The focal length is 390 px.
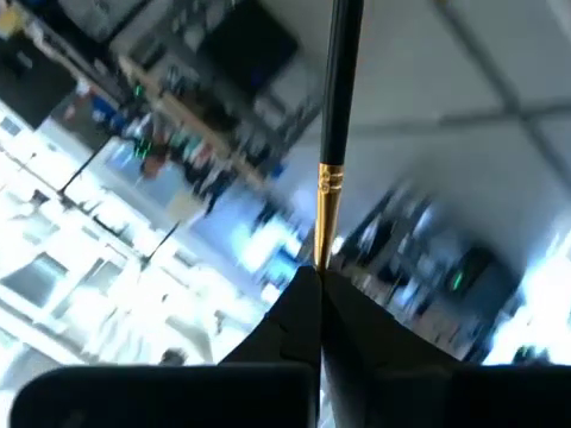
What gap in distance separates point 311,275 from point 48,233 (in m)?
4.31

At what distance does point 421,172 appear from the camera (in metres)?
2.84

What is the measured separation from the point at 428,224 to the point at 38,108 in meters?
3.03

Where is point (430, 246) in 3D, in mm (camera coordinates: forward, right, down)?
(3428, 1284, 292)

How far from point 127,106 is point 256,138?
3.354 feet

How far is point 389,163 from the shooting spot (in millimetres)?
3082

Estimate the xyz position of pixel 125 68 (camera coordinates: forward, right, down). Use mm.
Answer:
(2452, -1024, -932)

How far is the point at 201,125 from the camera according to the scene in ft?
8.62

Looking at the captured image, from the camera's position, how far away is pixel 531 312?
11.790 ft

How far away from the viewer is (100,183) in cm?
368.2

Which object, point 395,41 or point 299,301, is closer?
point 299,301

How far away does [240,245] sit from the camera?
401.5 cm

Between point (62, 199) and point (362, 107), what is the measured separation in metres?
2.96

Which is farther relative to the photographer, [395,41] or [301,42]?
[301,42]

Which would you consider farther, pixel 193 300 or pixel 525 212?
pixel 193 300

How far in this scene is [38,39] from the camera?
2457mm

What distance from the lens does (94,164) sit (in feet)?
11.89
